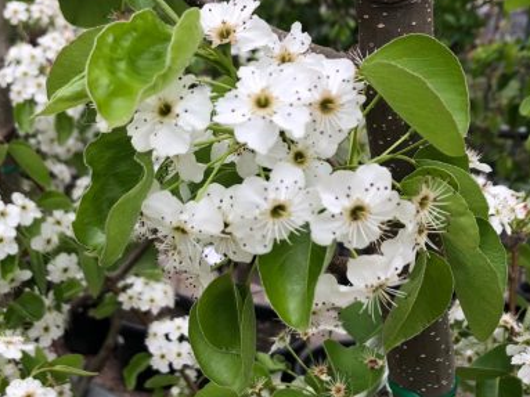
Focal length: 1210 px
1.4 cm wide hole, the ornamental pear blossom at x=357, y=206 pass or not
nope

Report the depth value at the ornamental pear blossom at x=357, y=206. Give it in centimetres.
approx. 37.6 cm

